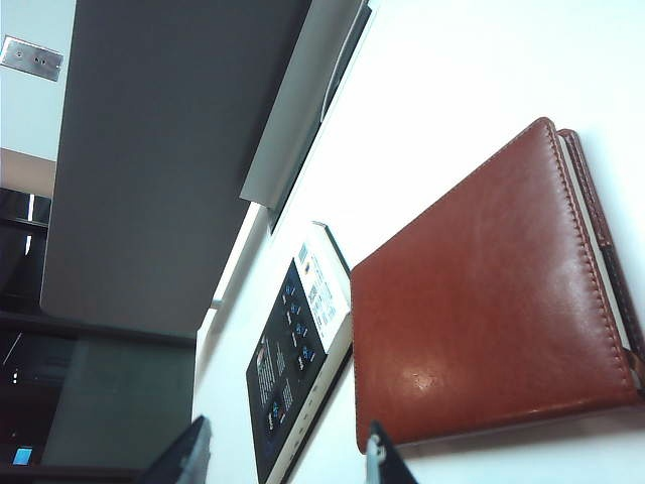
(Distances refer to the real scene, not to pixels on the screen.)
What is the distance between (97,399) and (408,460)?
349.4 cm

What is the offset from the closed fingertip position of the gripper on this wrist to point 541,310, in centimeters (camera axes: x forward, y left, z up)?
(11.9, -10.9, 0.5)

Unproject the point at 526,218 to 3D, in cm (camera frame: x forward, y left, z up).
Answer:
(23.6, -10.2, 1.1)

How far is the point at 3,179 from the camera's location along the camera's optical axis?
7.783ft

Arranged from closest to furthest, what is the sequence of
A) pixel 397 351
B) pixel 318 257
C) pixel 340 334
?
pixel 397 351, pixel 340 334, pixel 318 257

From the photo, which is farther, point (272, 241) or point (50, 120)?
point (50, 120)

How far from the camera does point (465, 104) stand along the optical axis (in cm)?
34.7

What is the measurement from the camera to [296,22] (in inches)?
26.44

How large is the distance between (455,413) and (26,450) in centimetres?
350.7

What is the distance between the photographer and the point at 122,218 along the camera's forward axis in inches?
32.31

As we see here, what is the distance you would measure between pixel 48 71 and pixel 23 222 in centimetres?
276.0

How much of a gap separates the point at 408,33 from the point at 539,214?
0.303 meters

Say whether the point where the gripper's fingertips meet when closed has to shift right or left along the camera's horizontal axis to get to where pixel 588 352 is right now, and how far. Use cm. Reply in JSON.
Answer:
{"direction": "right", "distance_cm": 11.6}

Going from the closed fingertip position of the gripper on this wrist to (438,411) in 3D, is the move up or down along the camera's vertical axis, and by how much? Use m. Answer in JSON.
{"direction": "down", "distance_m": 0.061}

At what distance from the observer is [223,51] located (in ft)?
2.220

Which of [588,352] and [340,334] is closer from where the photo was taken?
[588,352]

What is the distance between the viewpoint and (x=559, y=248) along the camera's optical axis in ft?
0.700

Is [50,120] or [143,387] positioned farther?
[143,387]

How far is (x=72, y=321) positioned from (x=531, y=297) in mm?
3969

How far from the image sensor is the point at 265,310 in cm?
69.4

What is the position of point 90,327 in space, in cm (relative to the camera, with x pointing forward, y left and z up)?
(358.0, 185.0, -67.2)

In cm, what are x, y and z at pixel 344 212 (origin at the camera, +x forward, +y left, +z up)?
(50.7, -1.8, 3.2)

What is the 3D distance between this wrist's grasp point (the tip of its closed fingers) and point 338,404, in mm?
345

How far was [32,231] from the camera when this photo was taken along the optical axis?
13.708ft

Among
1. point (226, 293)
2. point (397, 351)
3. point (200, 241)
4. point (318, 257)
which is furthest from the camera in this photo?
point (226, 293)

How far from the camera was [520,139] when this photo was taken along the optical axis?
0.253 meters

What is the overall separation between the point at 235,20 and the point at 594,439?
0.651m
